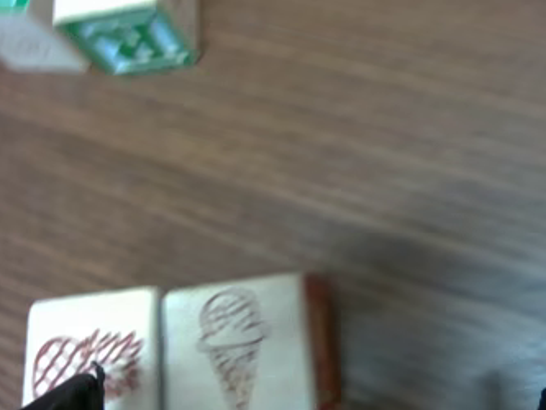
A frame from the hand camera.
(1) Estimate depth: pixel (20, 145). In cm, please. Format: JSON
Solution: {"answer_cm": 17.7}
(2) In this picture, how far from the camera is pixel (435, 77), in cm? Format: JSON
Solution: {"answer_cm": 14.9}
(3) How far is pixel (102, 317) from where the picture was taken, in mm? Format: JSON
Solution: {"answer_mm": 119}
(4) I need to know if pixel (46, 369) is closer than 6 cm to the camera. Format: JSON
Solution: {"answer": false}
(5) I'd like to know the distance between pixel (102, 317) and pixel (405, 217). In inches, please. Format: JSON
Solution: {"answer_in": 3.1}
